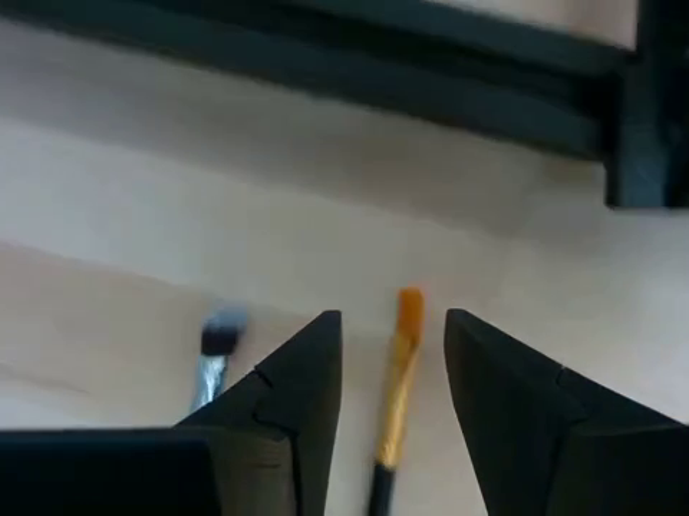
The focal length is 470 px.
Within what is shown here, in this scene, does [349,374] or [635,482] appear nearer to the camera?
[635,482]

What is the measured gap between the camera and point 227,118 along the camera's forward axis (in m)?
0.113

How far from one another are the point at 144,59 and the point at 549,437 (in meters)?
0.116

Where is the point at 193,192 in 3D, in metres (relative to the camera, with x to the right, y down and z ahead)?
(-0.038, -0.016, 0.117)

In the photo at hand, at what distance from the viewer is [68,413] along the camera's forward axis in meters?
0.133

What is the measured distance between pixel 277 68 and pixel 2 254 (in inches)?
3.53

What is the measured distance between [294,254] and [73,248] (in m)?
0.058

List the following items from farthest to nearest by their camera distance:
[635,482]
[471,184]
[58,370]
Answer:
1. [58,370]
2. [471,184]
3. [635,482]

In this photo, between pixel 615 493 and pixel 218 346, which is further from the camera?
pixel 218 346

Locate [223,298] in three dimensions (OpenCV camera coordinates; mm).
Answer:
(-31, 11, 122)

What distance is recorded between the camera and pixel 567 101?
9.3cm

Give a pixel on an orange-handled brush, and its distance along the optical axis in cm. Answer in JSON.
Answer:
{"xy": [395, 387], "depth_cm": 12.0}

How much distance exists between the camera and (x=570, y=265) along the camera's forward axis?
0.111 m

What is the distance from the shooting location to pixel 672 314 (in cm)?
11.1

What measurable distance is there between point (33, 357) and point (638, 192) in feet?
0.498

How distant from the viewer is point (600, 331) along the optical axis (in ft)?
0.373

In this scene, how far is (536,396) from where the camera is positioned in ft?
0.214

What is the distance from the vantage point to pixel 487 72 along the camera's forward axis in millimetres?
94
